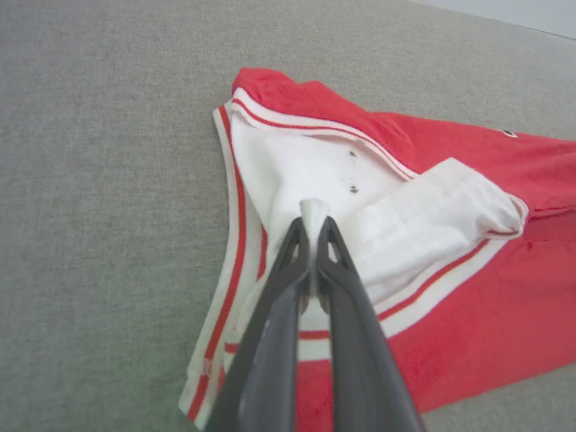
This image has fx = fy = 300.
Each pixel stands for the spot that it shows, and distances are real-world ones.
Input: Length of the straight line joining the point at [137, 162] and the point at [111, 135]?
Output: 23 mm
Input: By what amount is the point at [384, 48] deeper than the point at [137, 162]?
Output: 92 mm
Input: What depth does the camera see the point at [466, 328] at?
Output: 140 mm
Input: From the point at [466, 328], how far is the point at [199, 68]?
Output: 217 mm
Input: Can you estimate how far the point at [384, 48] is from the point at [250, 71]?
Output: 144 mm
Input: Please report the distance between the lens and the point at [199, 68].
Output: 189 mm
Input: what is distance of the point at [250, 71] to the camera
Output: 169 mm
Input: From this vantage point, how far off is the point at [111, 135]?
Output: 156 mm
